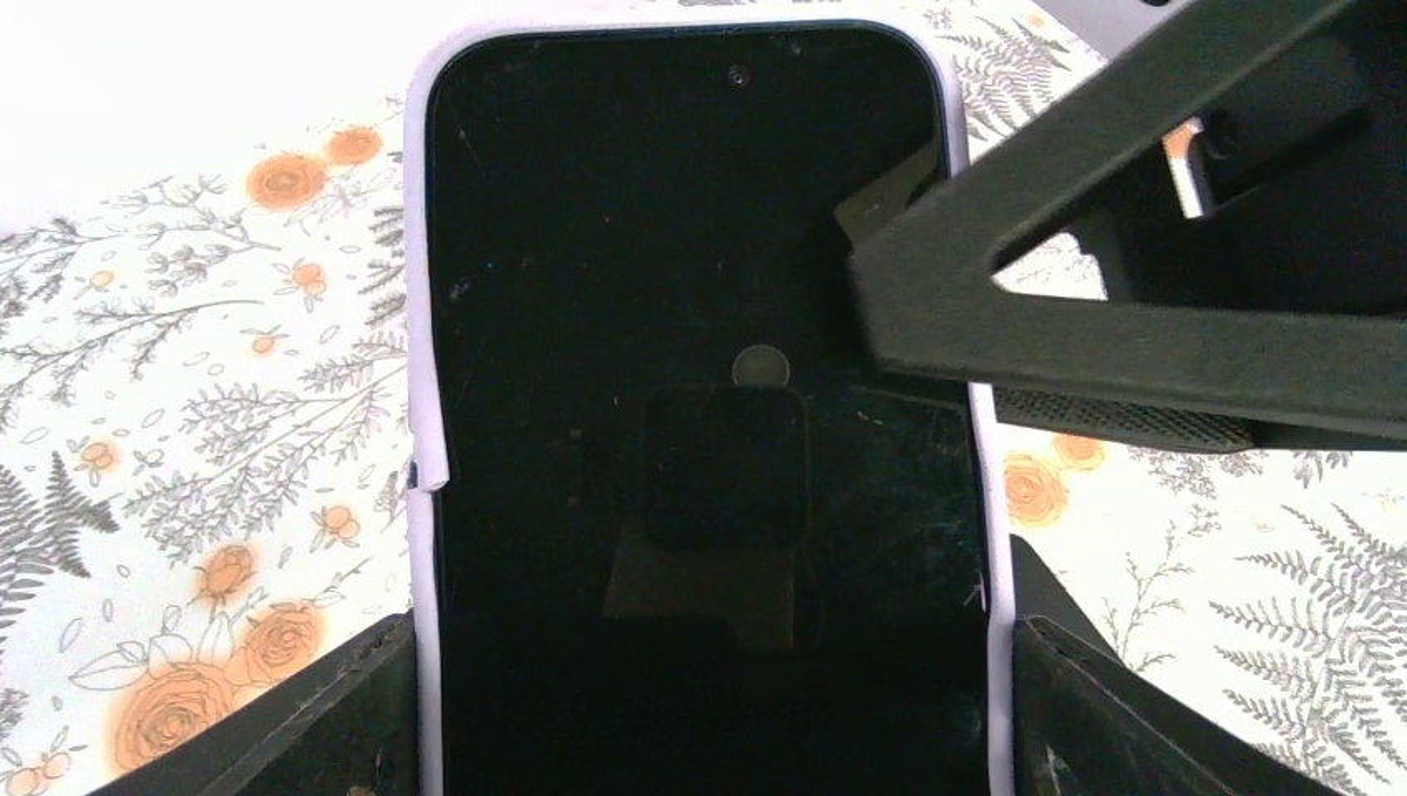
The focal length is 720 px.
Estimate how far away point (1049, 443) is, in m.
0.351
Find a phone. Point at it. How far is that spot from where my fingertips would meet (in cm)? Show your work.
Where the fingertips would meet: pixel (720, 655), depth ≈ 9.5 cm
Phone: pixel (701, 523), depth ≈ 8.6 cm
Forward = object depth − fingertip depth = 8.6 − 9.5 = -0.9 cm
Right of the fingertips ≈ -0.2 cm
Down from the fingertips ≈ -1.9 cm
Total distance = √(forward² + right² + down²) = √((-0.9)² + (-0.2)² + (-1.9)²) = 2.1 cm
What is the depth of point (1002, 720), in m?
0.086
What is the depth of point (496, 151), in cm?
9.0
